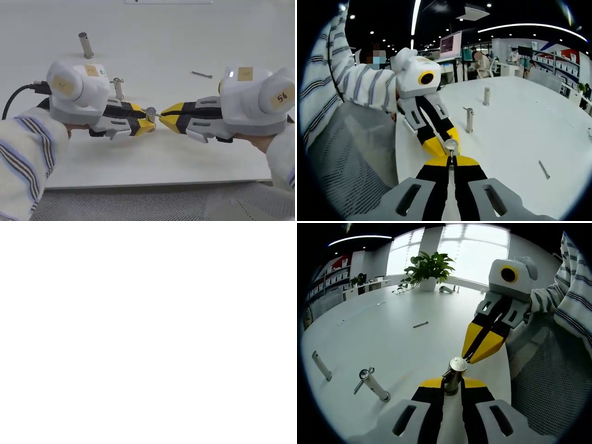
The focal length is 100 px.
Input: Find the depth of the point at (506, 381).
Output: 15.6 cm
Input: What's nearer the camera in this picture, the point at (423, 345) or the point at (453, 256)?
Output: The point at (423, 345)
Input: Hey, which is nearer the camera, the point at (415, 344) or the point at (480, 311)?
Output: The point at (480, 311)
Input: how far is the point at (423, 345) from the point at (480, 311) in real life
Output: 13.6 cm
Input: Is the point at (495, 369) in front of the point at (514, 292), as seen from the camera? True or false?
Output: False
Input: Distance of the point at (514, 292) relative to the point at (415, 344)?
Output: 21.5 cm
